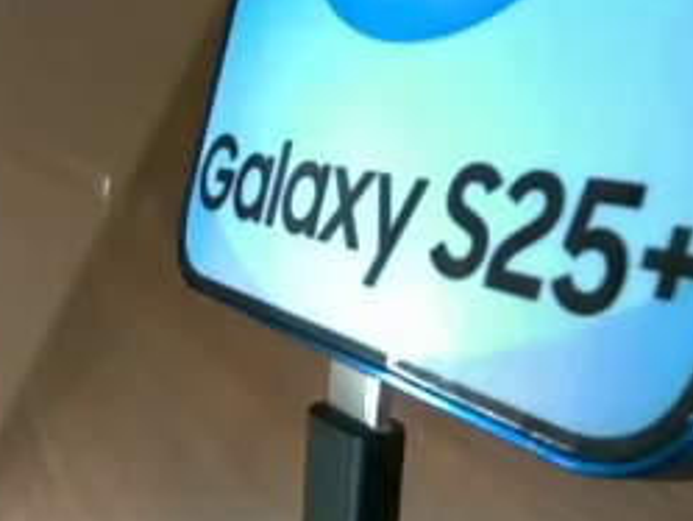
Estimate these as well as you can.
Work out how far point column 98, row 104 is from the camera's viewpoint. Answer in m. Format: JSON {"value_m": 0.83}
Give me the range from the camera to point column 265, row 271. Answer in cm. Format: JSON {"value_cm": 9}
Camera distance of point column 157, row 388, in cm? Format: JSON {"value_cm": 64}
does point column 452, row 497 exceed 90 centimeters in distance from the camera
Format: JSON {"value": false}
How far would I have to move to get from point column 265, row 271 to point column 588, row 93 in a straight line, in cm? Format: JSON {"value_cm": 4}
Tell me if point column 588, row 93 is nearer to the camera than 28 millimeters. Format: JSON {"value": false}
